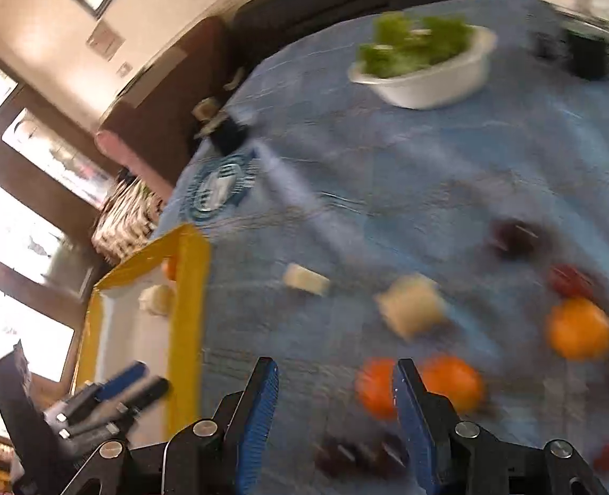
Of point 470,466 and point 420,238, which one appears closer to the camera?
point 470,466

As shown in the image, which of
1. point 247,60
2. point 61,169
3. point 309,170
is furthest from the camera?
point 61,169

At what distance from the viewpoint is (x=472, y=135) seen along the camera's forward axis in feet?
0.81

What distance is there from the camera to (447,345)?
0.18 meters

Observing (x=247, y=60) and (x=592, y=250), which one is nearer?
(x=592, y=250)

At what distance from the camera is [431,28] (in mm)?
263

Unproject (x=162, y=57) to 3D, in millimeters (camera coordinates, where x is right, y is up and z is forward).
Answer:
(-707, 943, 1296)

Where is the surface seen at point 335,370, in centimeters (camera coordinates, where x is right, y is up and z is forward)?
(2.1, -8.7, 21.8)

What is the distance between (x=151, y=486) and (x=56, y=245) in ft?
10.99

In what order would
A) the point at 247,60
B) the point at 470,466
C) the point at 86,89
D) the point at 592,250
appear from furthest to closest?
the point at 86,89, the point at 247,60, the point at 592,250, the point at 470,466

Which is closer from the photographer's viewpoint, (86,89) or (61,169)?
(86,89)

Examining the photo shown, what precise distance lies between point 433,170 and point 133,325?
1.341 feet

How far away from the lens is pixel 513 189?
0.20m

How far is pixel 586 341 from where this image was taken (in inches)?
4.49

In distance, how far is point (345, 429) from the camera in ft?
0.62

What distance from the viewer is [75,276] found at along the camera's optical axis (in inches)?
102.25

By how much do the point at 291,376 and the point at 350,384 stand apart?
0.05 m

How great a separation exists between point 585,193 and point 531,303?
0.319 feet

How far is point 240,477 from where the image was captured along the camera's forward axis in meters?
0.06

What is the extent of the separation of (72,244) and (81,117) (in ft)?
4.17

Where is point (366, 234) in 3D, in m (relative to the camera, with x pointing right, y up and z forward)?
(0.050, 0.011, 0.262)

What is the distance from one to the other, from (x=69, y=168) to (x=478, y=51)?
3.49 m

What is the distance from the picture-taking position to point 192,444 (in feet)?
0.22
